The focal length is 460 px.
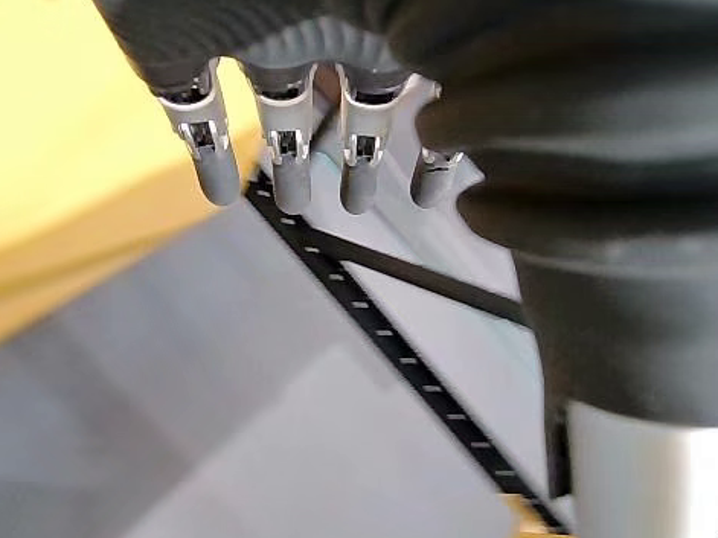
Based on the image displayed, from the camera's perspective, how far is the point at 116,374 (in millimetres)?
709

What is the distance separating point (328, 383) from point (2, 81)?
757 mm

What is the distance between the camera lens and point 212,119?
14.1 centimetres

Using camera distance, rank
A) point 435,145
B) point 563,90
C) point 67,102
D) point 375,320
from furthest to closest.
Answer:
point 375,320 → point 67,102 → point 435,145 → point 563,90

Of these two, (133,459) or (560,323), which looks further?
(133,459)

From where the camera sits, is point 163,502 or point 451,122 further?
point 163,502

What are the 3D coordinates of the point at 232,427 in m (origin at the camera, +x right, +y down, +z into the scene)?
(-0.219, 0.274, 0.781)

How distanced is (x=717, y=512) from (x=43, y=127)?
34.0cm

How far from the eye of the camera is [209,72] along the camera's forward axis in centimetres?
11.9

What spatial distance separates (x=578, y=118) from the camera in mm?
46

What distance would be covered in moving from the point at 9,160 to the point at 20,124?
0.098ft

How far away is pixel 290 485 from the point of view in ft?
2.634

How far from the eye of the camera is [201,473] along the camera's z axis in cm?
73.3

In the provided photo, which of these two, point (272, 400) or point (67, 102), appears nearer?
point (67, 102)

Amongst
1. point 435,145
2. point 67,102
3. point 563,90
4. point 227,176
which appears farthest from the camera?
point 67,102

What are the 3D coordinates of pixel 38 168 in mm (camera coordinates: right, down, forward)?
(-210, -66, 295)

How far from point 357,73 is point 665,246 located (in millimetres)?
80

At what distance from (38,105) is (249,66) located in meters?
0.226

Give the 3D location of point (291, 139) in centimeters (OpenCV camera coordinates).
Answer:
(-2.5, -4.8, 17.0)

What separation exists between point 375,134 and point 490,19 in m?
0.105

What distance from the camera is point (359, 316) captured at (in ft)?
2.228

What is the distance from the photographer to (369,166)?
179 mm

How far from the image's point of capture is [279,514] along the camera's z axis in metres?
0.778
